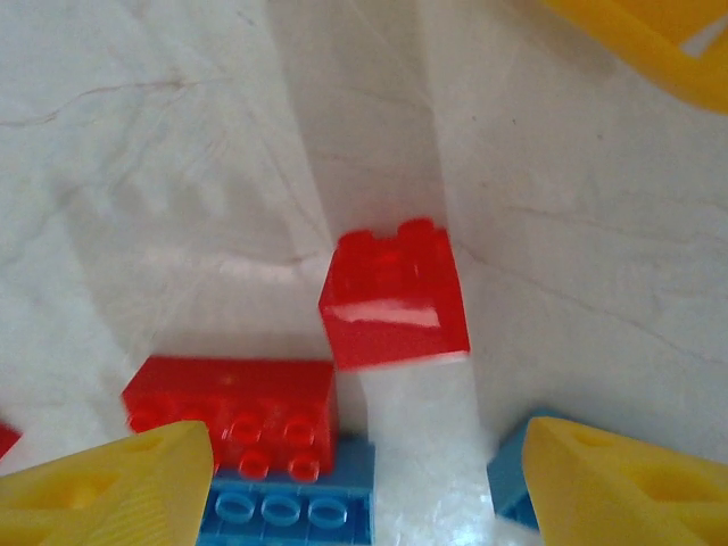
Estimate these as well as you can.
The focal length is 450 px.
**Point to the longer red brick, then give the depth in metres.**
(233, 411), 0.132 meters

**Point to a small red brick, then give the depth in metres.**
(394, 298), 0.096 meters

